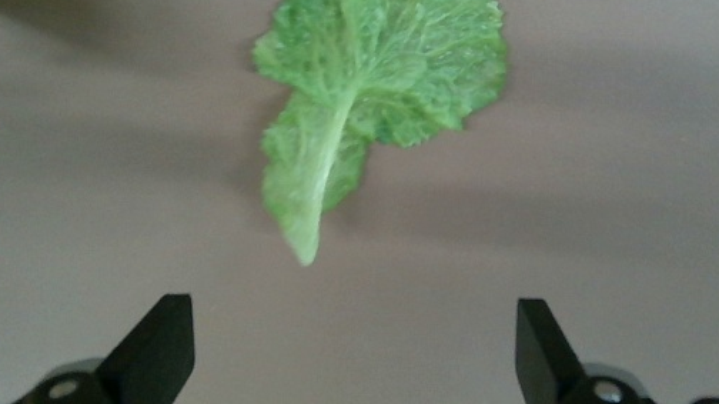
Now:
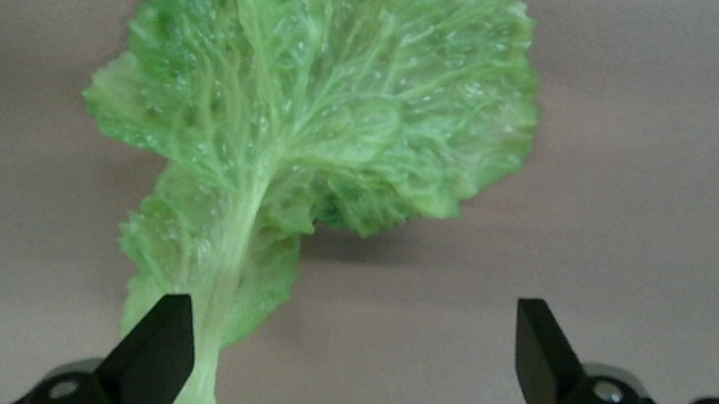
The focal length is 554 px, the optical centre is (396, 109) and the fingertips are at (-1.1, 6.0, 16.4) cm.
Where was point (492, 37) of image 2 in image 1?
[478, 21]
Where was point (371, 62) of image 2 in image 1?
[410, 33]
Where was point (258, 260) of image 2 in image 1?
[341, 156]
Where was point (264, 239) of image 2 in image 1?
[345, 143]
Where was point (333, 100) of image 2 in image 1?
[389, 55]
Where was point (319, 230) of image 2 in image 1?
[376, 142]
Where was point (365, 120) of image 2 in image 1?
[408, 64]
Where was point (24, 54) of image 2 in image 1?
[212, 33]
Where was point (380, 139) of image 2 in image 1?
[416, 75]
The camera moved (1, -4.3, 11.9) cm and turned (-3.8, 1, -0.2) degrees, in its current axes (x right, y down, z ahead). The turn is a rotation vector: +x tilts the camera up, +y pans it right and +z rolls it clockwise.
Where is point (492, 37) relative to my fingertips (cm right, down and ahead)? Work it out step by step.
Match in image 1: (478, 21)
Lens distortion: small
Corrected for the turn = (478, 21) rotated by (3.8, -1, 0.2) degrees = (470, -17)
Disparity in y = -17 − 37 = -54 px
Pixels from centre = -17 − 109 = -126 px
Depth = (focal length × move down − pixels from centre × move ahead) ÷ disparity = (554 × (-4.3) − (-126) × 11.9) ÷ (-54) = (-2382.2 − (-1499.4)) ÷ (-54) = -882.8 ÷ (-54) = 16.3 cm
Right of the camera = (x − centre x) × depth ÷ focal length = (492 − 396) × 16.3 ÷ 554 = 2.8 cm
Down from the camera = (y − centre y) × depth ÷ focal length = (37 − 109) × 16.3 ÷ 554 = -2.1 cm
From the fingertips = (right, down, depth) − fingertips = (2.8, -2.1, 16.3) − (-1.1, 6.0, 16.4) = (3.9, -8.1, -0.1) cm
Between the fingers? no
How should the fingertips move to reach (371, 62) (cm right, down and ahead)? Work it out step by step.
Match in image 1: (410, 33)
Lens distortion: small
Corrected for the turn = (410, 33) rotated by (3.8, -1, 0.2) degrees = (401, -5)
Disparity in y = -5 − 62 = -67 px
Pixels from centre = -5 − 109 = -114 px
Depth = (focal length × move down − pixels from centre × move ahead) ÷ disparity = (554 × (-4.3) − (-114) × 11.9) ÷ (-67) = (-2382.2 − (-1356.6)) ÷ (-67) = -1025.6 ÷ (-67) = 15.3 cm
Right of the camera = (x − centre x) × depth ÷ focal length = (371 − 396) × 15.3 ÷ 554 = -0.7 cm
Down from the camera = (y − centre y) × depth ÷ focal length = (62 − 109) × 15.3 ÷ 554 = -1.3 cm
From the fingertips = (right, down, depth) − fingertips = (-0.7, -1.3, 15.3) − (-1.1, 6.0, 16.4) = (0.4, -7.3, -1.1) cm
Between the fingers? no
